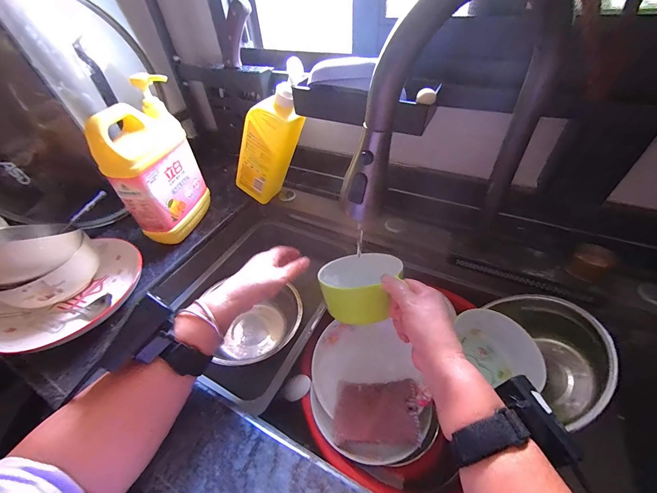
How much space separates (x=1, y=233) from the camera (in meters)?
0.38

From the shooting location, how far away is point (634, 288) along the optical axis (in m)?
0.39

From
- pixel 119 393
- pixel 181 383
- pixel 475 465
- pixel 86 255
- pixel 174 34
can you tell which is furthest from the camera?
pixel 174 34

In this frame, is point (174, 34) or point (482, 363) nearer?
point (482, 363)

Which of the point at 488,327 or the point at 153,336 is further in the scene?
the point at 488,327

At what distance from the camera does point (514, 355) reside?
1.293 feet

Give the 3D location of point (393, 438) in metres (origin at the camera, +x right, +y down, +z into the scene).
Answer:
(0.081, 0.243, 0.356)

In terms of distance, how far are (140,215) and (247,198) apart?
197mm

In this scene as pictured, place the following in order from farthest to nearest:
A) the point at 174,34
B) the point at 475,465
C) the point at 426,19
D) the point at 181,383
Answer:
the point at 174,34 > the point at 181,383 > the point at 475,465 > the point at 426,19

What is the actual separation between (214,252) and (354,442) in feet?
1.29

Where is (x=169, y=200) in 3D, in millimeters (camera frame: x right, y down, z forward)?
(-255, -73, 452)

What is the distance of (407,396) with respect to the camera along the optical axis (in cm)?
39.8

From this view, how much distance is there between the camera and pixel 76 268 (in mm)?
378

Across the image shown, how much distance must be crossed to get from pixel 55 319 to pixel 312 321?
35.6cm

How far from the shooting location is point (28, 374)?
36.4cm

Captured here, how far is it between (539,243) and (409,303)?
0.29 metres

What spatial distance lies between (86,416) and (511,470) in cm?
33.7

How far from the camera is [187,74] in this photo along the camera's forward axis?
1.968 feet

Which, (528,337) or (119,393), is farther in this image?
(528,337)

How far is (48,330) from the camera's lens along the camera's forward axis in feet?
1.24

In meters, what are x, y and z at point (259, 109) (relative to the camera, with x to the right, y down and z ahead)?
(-0.107, -0.213, 0.440)

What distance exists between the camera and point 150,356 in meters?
0.26

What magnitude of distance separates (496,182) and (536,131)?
103 millimetres
